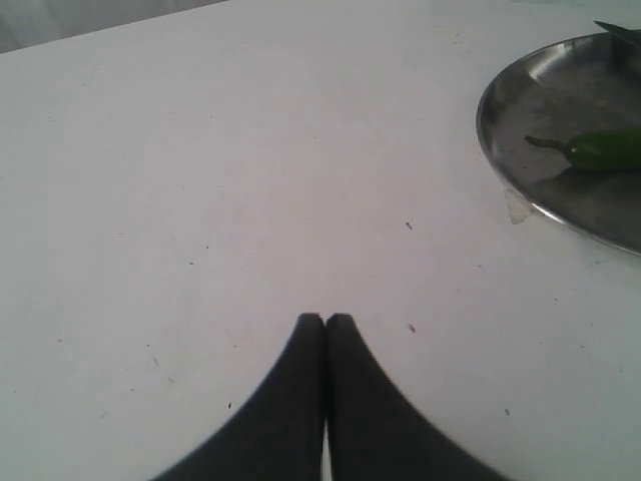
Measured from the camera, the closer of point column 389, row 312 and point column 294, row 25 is point column 389, row 312.
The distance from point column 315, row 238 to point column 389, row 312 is 70 mm.
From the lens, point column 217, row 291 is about 277 mm away.
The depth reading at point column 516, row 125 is 355 mm.
